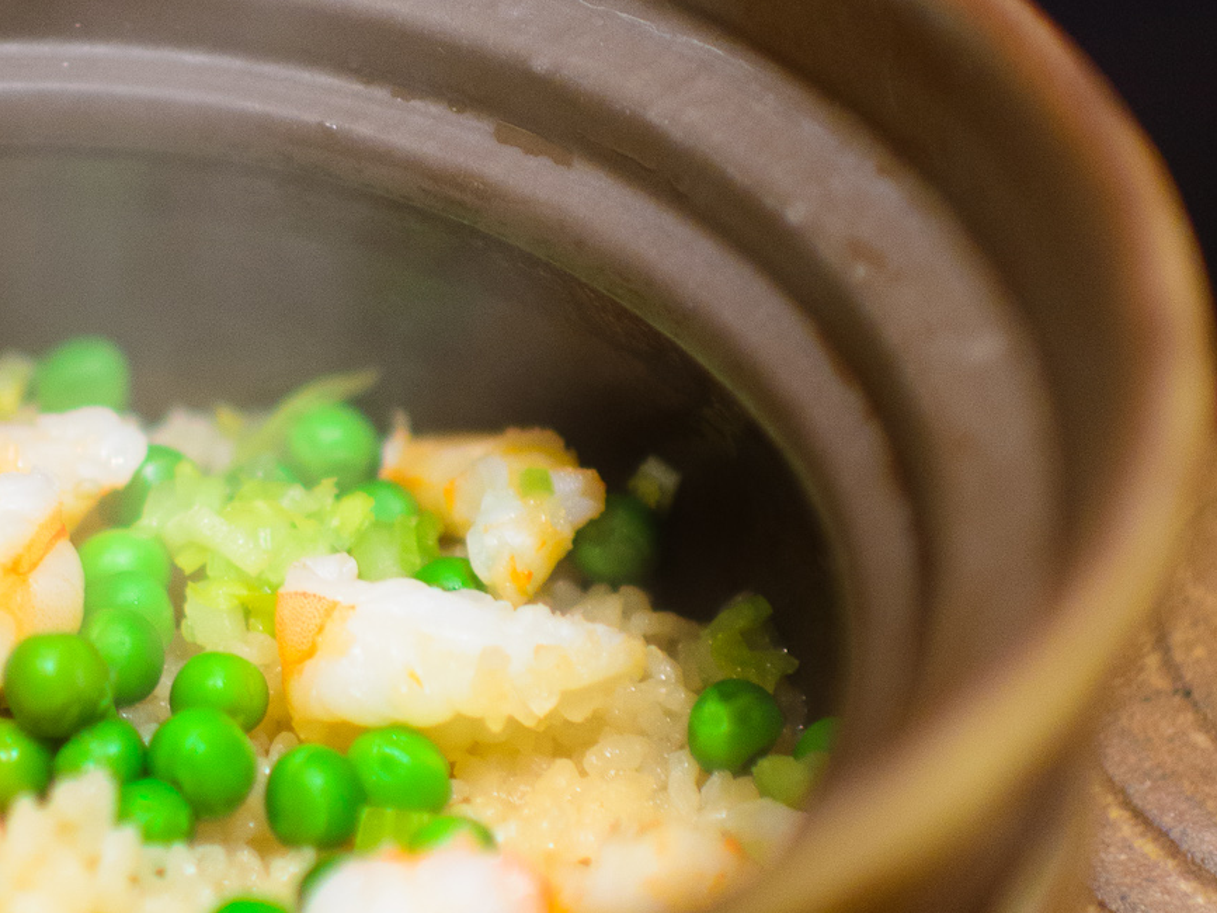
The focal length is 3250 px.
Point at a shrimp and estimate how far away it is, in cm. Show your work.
Pixel: (437, 653)
Edge pixels: (275, 632), (640, 674)
Size in pixels = √((640 − 275)² + (674 − 632)²) = 367 px
Actual size ≈ 3.6 cm
Distance = focal length × actual size ÷ size in pixels = 3250 × 3.6 ÷ 367 = 31.9 cm
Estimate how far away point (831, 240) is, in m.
0.278
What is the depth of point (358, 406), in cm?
35.2
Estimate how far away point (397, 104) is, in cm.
31.1
